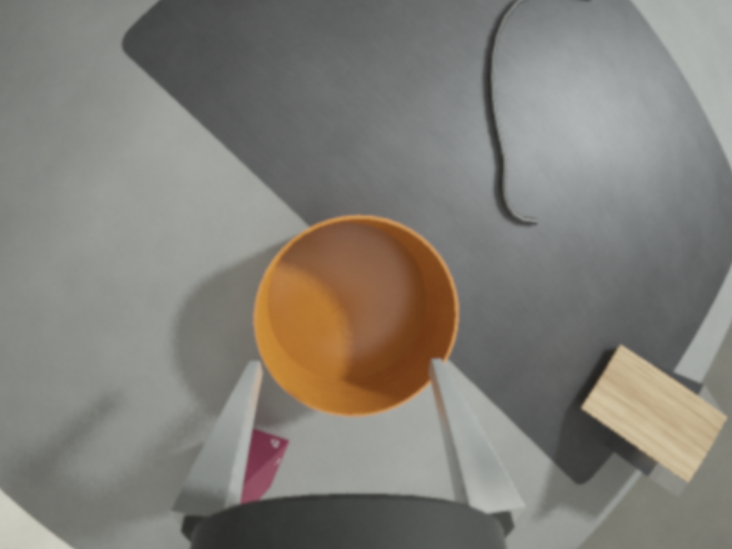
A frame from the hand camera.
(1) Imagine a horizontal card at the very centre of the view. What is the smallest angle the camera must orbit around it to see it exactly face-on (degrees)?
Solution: 11°
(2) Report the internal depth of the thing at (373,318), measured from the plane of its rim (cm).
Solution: 4.8 cm
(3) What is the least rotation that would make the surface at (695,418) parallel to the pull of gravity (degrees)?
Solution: 43°
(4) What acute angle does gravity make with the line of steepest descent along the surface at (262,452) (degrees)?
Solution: 0°
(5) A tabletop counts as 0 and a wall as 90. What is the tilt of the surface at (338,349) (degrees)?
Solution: 0°
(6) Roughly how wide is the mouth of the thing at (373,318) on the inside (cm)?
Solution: 9.9 cm
